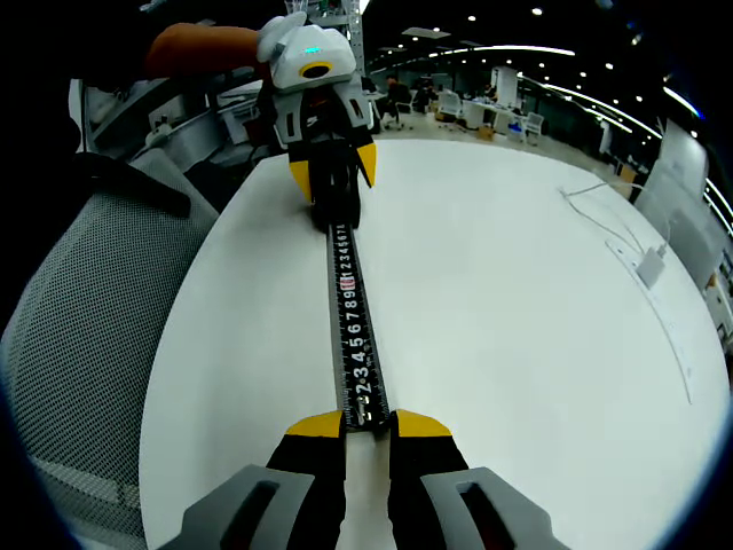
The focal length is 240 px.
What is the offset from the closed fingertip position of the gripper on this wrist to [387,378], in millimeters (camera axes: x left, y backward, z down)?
(-7, -14, -9)

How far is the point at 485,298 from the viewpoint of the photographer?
0.17 metres

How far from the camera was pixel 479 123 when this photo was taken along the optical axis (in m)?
3.19

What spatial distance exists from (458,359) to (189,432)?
0.19 meters

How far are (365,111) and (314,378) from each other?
0.831 feet

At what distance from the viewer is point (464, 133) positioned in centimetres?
317.6

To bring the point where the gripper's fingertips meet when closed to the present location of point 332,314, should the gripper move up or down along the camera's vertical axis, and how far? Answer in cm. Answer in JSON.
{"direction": "up", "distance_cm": 4.5}

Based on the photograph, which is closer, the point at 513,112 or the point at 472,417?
the point at 472,417

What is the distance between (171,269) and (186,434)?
0.683ft

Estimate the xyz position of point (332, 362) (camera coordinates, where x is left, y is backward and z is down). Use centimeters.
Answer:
(2.3, -14.7, 4.5)

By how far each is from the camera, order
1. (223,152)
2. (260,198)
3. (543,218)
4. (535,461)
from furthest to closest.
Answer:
(223,152), (260,198), (543,218), (535,461)

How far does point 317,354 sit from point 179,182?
0.33 meters

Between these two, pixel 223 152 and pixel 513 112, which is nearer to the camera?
pixel 223 152

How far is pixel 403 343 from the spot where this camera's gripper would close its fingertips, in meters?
0.04

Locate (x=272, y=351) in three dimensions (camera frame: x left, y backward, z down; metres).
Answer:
(0.067, -0.154, 0.041)

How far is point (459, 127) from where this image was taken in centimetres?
342.7

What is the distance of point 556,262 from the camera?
196 millimetres

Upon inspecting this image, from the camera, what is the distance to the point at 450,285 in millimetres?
184

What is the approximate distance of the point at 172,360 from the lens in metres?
0.14

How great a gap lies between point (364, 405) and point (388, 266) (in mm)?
117

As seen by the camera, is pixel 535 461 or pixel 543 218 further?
pixel 543 218

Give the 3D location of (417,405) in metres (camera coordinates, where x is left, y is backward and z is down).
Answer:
(-0.028, -0.127, 0.065)

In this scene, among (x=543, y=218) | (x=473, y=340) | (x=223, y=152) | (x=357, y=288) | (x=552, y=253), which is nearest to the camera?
(x=473, y=340)

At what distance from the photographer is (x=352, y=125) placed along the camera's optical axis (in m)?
0.21

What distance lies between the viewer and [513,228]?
233 millimetres

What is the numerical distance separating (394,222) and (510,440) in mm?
217

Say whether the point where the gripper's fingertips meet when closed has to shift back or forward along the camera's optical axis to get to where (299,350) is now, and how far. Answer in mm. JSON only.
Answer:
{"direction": "forward", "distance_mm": 28}
